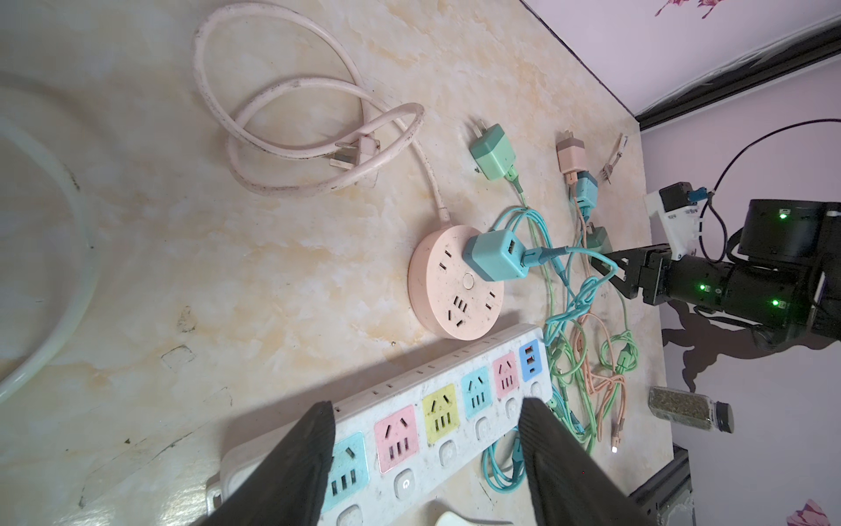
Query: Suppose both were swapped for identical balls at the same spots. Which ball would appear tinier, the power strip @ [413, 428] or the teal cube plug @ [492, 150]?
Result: The teal cube plug.
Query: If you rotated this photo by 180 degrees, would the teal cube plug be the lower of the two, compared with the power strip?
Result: Yes.
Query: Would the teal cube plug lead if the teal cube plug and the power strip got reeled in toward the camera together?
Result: No.
